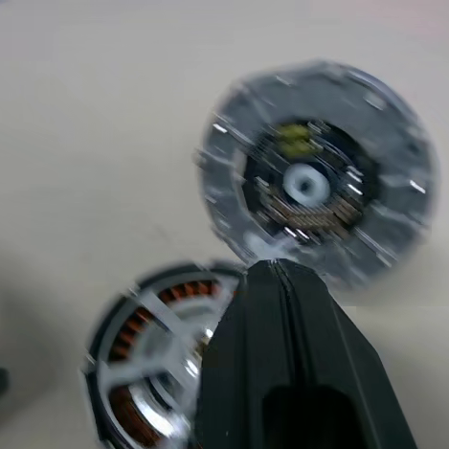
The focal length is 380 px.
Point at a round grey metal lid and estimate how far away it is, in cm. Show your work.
Pixel: (317, 162)
Endpoints: (205, 139), (432, 202)
Span in the image = sqrt((432 - 205)^2 + (202 - 139)^2) = 236 px
True span ≈ 8.7 cm
Depth = focal length * true span / span in the image = 380 * 8.7 / 236 = 14.0 cm
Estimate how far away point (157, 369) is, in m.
0.148
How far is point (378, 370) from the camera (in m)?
0.062
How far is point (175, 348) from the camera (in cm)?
15.3
